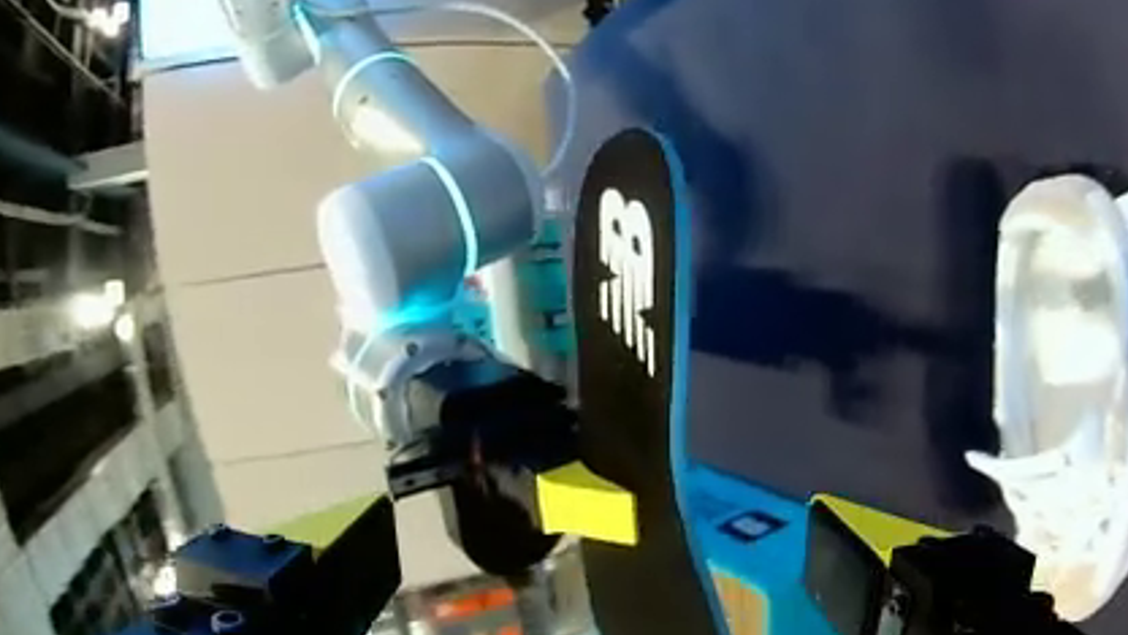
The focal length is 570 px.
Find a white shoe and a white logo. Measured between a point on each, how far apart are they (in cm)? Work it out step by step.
White shoe: pixel (1077, 470), depth ~ 19.1 cm
White logo: pixel (625, 226), depth ~ 18.5 cm
Gap in the image plane ~ 24.0 cm
Depth gap = 19.1 - 18.5 = 0.6 cm
Total distance = sqrt(gap in the image plane**2 + depth gap**2) = sqrt(24.0**2 + 0.6**2) = 24.0 cm
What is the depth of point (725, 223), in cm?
62.3
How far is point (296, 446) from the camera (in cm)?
201.5
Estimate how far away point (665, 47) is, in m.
0.676
